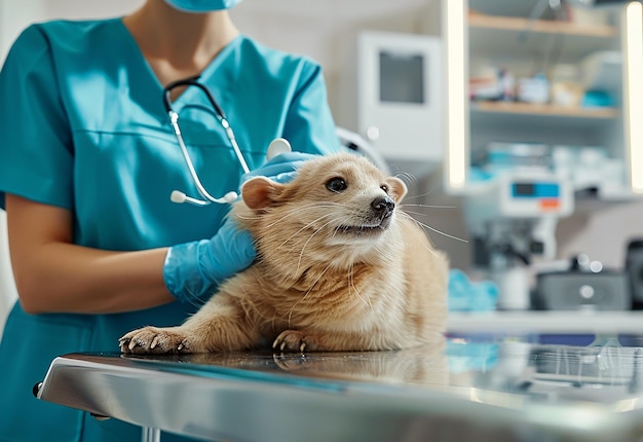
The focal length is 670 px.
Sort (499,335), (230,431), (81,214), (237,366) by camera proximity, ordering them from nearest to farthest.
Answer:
(230,431) → (237,366) → (81,214) → (499,335)

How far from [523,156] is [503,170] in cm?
11

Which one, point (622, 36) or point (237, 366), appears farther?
point (622, 36)

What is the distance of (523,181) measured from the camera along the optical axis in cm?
260

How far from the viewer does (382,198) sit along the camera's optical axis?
0.79 meters

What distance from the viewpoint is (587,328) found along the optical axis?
233cm

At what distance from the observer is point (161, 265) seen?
913mm

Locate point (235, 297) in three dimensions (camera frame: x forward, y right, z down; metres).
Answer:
(0.84, -0.11, 0.10)

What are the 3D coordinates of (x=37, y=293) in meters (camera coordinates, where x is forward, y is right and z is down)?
(1.00, -0.42, 0.11)

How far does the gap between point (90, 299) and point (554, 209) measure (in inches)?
82.1

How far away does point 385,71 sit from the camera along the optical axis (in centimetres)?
285

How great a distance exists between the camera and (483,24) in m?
2.89

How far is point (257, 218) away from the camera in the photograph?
867mm

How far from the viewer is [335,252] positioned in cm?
83

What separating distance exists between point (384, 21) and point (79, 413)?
2587mm

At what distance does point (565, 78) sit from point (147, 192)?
244 centimetres

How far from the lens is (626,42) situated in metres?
2.95

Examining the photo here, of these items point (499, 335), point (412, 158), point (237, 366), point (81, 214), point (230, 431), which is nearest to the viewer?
point (230, 431)

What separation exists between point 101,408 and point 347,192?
1.31 ft

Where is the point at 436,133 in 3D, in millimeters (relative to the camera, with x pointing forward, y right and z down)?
(2777, 472, -362)

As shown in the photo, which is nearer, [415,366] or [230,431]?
[230,431]

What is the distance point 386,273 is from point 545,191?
1.96m
